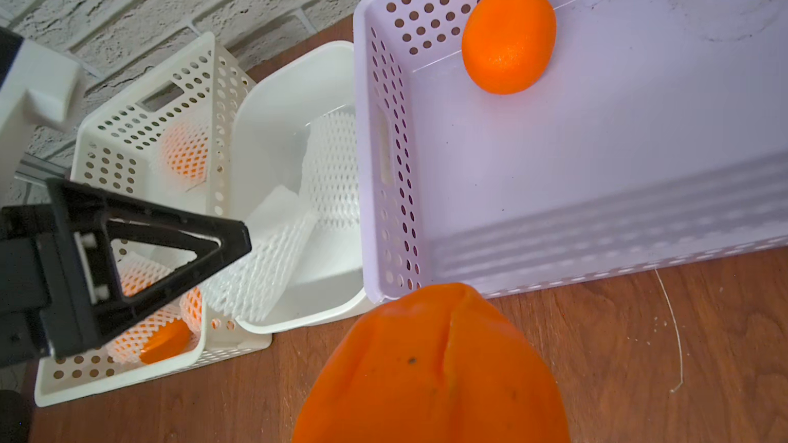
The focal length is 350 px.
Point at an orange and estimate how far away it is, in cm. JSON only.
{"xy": [509, 32], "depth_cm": 26.5}
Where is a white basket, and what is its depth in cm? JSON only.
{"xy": [122, 129], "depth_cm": 46.7}
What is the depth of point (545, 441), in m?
0.070
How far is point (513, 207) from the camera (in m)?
0.288
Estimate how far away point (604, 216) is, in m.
0.260
